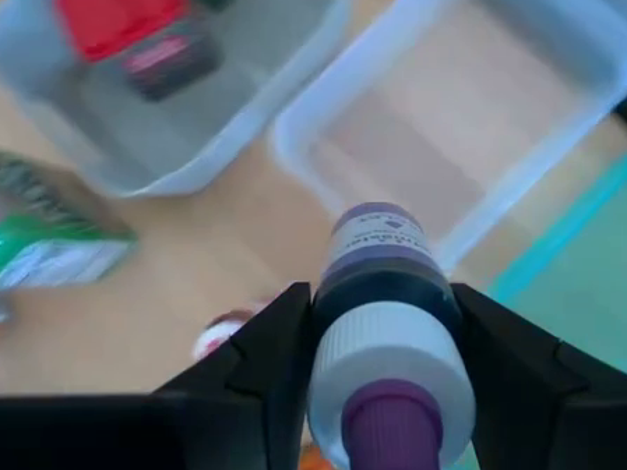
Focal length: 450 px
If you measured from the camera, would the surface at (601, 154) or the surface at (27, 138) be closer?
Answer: The surface at (601, 154).
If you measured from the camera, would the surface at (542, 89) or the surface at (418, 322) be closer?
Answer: The surface at (418, 322).
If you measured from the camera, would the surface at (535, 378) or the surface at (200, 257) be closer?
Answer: The surface at (535, 378).
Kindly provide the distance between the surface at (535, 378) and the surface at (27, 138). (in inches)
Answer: Roughly 15.4 inches.
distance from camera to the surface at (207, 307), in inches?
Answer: Roughly 12.9 inches.
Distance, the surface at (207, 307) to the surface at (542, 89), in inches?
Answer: Roughly 11.0 inches.
